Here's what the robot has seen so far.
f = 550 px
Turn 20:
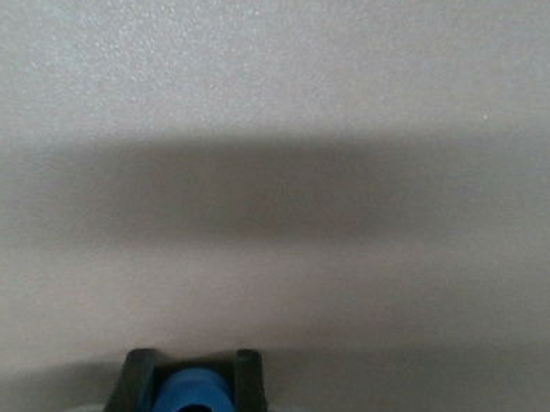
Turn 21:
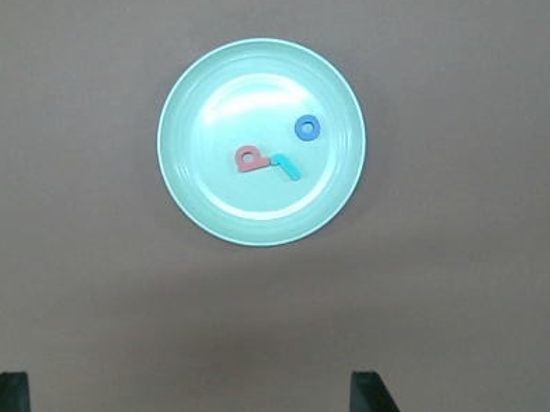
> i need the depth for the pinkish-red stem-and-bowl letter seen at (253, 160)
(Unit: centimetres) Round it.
The pinkish-red stem-and-bowl letter seen at (253, 160) has a depth from the camera of 54 cm.
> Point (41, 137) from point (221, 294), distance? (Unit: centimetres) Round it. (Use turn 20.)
The 3D distance between point (41, 137) and point (221, 294) comes to 7 cm.
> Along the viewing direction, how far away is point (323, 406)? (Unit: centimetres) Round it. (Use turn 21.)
Point (323, 406) sits 57 cm from the camera.
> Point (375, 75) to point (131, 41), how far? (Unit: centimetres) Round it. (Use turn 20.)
Point (375, 75) and point (131, 41) are 7 cm apart.
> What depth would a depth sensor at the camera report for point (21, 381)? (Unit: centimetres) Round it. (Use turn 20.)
Measured from the camera, point (21, 381) is 15 cm away.
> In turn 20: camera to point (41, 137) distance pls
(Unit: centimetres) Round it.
Point (41, 137) lies at roughly 14 cm from the camera.
